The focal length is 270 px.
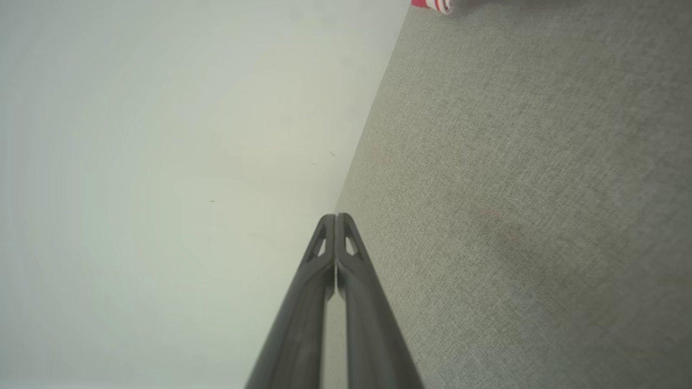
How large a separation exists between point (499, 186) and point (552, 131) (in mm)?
39

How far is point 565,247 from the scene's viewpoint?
0.124m

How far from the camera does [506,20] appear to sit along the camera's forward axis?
0.617ft

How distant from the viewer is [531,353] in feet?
0.416

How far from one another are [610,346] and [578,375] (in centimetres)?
1.8

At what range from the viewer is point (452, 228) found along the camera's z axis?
0.634ft

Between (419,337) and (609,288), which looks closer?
(609,288)

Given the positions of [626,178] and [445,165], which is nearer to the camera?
[626,178]

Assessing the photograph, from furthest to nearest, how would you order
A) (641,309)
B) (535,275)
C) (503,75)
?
1. (503,75)
2. (535,275)
3. (641,309)

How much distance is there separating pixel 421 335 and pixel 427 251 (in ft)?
0.209

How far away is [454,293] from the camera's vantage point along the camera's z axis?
0.179m

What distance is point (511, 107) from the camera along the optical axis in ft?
0.552

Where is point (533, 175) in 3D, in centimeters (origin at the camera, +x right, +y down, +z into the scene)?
(10.4, -2.2, 14.6)

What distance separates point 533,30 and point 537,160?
91 millimetres

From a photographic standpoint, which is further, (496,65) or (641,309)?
(496,65)

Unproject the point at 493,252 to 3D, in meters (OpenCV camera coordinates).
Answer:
(0.088, 0.022, 0.159)

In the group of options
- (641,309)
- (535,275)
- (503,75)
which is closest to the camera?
(641,309)

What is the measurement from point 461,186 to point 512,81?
75mm

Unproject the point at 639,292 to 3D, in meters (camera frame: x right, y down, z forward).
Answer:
(0.112, 0.029, 0.096)

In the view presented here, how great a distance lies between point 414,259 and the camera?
227mm

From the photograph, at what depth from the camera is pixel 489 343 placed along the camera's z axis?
0.486 ft

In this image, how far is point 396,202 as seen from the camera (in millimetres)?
271

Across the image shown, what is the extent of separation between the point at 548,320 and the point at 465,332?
0.052m
